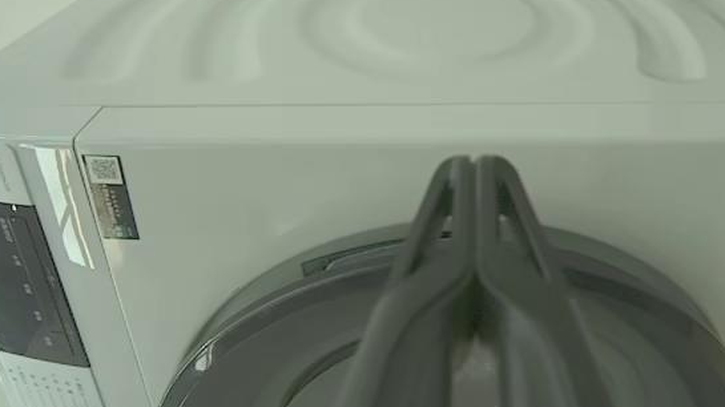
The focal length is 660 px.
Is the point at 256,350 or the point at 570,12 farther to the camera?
the point at 570,12

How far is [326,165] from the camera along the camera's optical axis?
1.451ft

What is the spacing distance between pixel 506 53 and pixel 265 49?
0.686ft

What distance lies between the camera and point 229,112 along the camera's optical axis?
47.4 centimetres

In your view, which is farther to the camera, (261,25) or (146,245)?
(261,25)

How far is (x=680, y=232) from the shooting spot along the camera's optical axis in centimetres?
44.5

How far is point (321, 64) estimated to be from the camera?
54.8cm

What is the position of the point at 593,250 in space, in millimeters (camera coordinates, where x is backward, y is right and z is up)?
(-447, 164, -33)

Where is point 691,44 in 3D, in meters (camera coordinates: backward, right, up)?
(-0.547, 0.296, 0.144)

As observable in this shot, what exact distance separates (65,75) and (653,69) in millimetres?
473

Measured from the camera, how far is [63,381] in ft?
1.873

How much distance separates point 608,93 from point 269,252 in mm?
280

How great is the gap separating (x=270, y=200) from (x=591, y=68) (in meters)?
0.280

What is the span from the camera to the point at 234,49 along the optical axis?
1.891 feet

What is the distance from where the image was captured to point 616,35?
1.884 feet

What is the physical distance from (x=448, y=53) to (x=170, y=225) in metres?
0.264

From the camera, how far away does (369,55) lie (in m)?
0.559

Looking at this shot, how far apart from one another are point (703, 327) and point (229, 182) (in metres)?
0.350

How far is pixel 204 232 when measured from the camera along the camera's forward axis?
0.477 metres

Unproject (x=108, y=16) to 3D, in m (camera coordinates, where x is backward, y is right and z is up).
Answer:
(-0.664, -0.245, 0.184)
